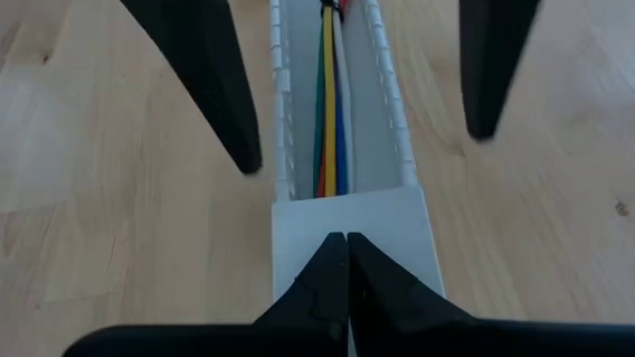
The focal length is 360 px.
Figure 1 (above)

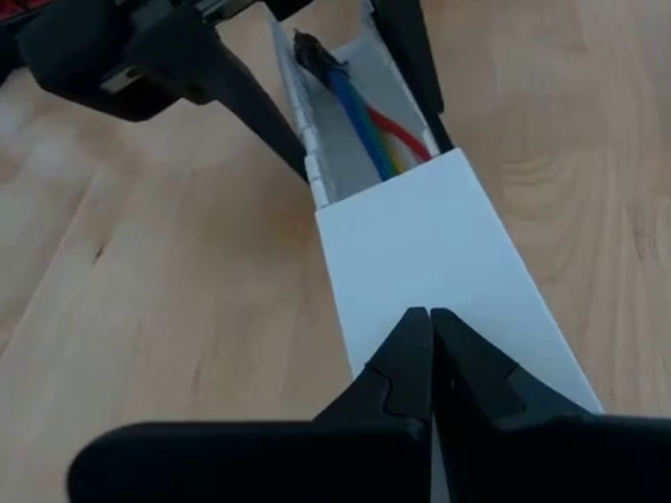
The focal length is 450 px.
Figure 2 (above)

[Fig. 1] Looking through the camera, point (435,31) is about 21.1 cm away.
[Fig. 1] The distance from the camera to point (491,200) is 15.9 cm.
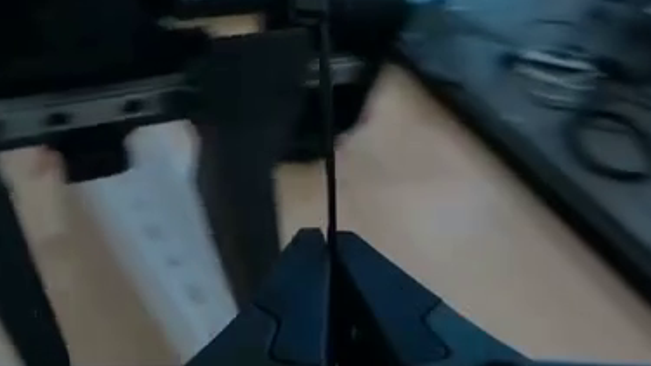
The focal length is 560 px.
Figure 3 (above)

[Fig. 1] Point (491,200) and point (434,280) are 7.9 cm apart.
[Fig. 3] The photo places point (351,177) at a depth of 39.0 cm.
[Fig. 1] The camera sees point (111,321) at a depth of 15.9 cm.
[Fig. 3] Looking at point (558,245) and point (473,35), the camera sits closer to point (558,245).
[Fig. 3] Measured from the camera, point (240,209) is 14.8 cm away.
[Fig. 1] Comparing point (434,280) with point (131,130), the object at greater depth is point (131,130).
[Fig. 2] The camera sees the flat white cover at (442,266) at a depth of 11.2 cm.
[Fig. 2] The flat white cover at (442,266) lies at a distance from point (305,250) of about 9.2 cm.
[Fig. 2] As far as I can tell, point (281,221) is 20.7 cm from the camera.
